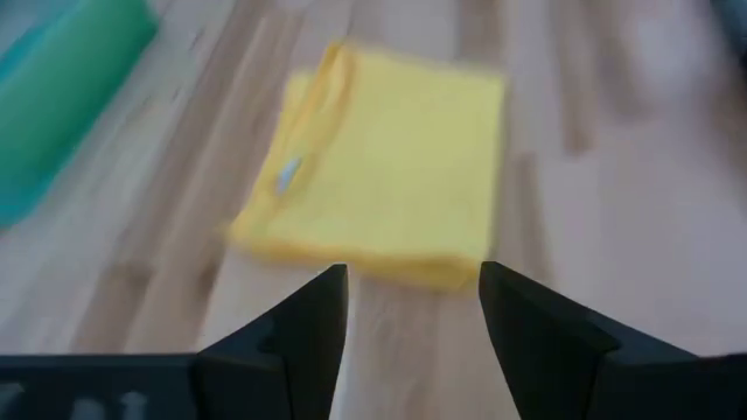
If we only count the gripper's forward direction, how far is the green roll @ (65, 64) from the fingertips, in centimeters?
22.0 cm
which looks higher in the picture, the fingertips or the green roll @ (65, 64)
the green roll @ (65, 64)
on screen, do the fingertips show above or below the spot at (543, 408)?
above
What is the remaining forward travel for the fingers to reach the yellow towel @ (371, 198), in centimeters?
12.4 cm
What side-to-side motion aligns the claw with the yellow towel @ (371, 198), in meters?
left 0.014 m
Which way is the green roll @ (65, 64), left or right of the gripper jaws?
left
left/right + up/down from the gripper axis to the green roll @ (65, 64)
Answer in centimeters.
left 25.7 cm, up 6.5 cm
